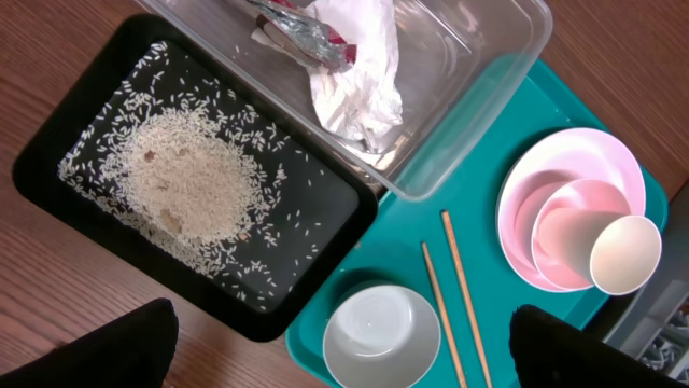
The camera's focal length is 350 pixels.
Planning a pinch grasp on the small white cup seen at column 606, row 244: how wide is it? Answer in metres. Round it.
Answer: Looks like 0.07 m.
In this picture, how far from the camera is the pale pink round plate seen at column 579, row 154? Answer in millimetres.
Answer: Close to 392 mm.
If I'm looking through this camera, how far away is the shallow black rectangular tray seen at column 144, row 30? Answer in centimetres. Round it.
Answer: About 31 cm.
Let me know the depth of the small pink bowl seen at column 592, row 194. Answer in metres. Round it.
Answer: It's roughly 0.37 m from the lens.
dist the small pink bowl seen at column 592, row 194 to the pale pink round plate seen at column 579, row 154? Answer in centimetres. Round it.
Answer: Approximately 5 cm.
